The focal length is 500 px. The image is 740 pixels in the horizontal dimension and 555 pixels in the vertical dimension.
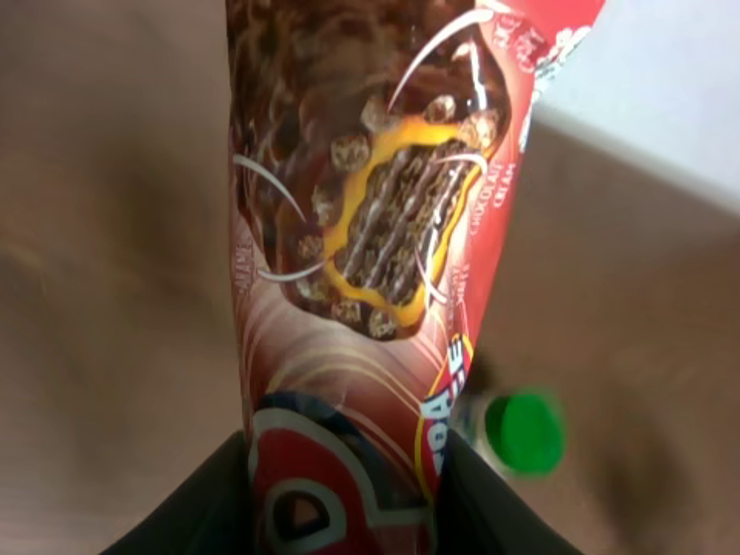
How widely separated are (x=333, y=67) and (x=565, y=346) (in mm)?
564

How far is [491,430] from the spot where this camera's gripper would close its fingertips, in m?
0.327

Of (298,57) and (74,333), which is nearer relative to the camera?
(298,57)

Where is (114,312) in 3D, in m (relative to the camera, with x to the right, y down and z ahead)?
(-0.182, 0.025, 0.345)

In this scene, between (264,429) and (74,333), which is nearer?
(264,429)

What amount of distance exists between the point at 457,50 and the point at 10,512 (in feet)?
1.167

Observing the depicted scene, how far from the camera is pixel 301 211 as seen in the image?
6.7 centimetres

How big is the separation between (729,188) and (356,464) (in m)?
1.039

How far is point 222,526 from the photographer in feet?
0.232

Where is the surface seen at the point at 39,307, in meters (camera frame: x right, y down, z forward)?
(-0.222, 0.020, 0.321)

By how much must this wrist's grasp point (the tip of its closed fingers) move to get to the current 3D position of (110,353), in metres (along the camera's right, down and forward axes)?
(-0.173, 0.019, 0.240)

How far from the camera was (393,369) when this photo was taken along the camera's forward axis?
0.223 feet

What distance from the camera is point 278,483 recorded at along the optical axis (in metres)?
0.070

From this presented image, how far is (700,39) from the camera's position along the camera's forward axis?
0.593 metres

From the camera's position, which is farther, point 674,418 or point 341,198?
point 674,418

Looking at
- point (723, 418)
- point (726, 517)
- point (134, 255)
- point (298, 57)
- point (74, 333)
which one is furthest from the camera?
point (723, 418)

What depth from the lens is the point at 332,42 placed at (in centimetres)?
6.6

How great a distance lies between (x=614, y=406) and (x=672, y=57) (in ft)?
1.378

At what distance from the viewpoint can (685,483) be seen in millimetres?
608

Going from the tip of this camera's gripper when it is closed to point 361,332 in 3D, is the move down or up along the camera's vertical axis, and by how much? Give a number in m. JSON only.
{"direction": "up", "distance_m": 0.026}

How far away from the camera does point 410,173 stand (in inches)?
2.64

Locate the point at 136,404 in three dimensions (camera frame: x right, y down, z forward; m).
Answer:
(-0.161, 0.088, 0.334)

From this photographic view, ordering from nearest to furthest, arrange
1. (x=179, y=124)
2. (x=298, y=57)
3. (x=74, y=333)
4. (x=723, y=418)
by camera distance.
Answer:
(x=298, y=57) < (x=74, y=333) < (x=179, y=124) < (x=723, y=418)

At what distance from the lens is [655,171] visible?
80.8cm

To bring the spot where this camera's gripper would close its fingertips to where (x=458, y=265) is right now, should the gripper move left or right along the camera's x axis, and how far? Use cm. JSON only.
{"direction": "right", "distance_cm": 1.9}

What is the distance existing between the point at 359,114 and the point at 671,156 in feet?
2.913

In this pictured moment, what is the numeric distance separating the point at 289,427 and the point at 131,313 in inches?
12.76
